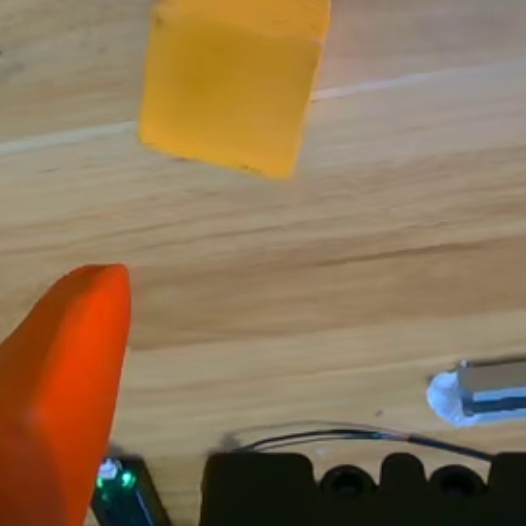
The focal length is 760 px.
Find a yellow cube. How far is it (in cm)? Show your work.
Position in the image: (230, 66)
Edges: (147, 51), (313, 88)
Apparent size = √((313 − 147)² + (88 − 51)²) = 170 px
True size ≈ 4.0 cm
Depth = focal length × true size / apparent size = 760 × 4.0 / 170 = 17.9 cm
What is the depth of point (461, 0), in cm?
20.5
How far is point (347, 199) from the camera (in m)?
0.243
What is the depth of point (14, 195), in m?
0.250
